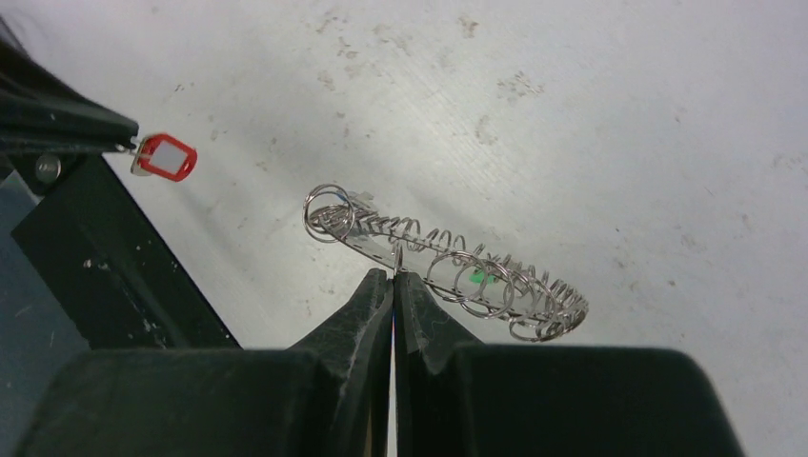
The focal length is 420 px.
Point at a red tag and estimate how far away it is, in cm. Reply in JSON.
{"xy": [167, 156], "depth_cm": 21.1}
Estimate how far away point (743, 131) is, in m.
0.32
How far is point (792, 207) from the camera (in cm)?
31.6
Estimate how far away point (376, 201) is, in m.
0.37
